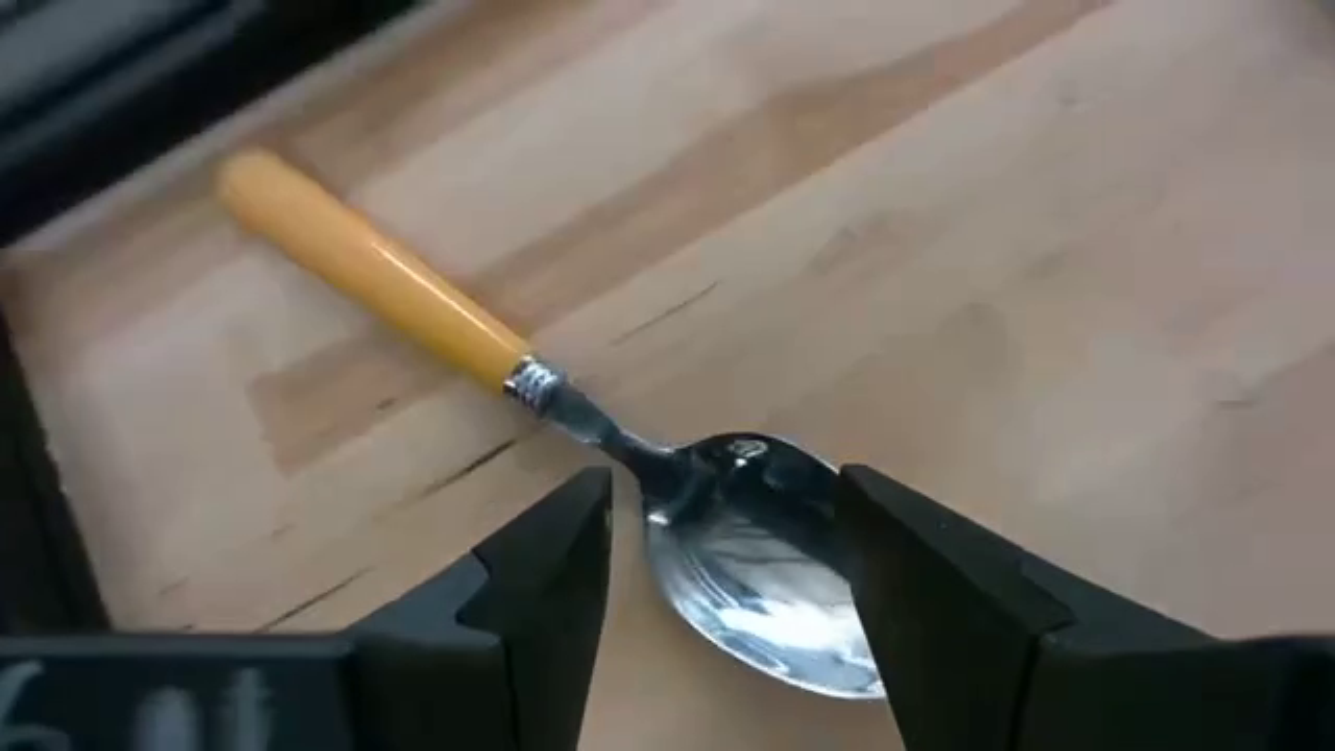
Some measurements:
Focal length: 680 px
Can I get the width of the orange-yellow handle located at (276, 199)? Answer: 15 mm
The orange-yellow handle located at (276, 199) and the spoon located at (735, 489): distance? Answer: 123 mm
Compare the depth of the orange-yellow handle located at (276, 199) and the spoon located at (735, 489). Which is farther? Answer: The orange-yellow handle
